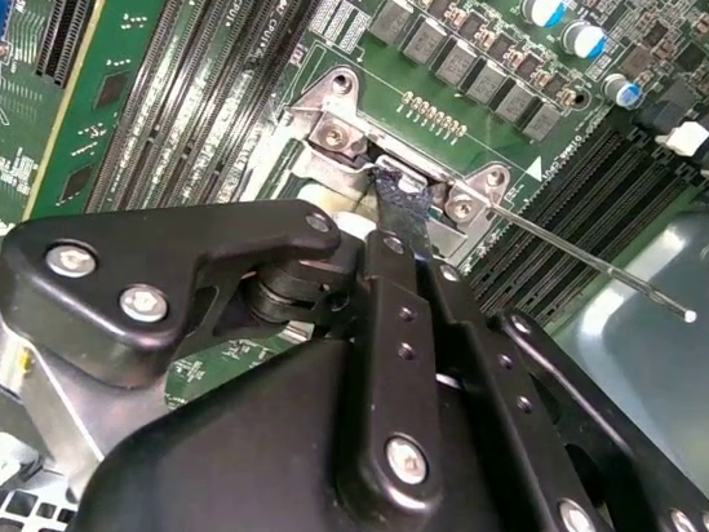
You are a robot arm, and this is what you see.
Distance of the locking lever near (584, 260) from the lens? about 17.3 centimeters
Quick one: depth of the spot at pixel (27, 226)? about 7.0 centimeters
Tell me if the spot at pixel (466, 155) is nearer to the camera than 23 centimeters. yes
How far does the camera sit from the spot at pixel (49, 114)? about 14.3 centimeters
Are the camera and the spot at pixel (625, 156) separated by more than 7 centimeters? yes
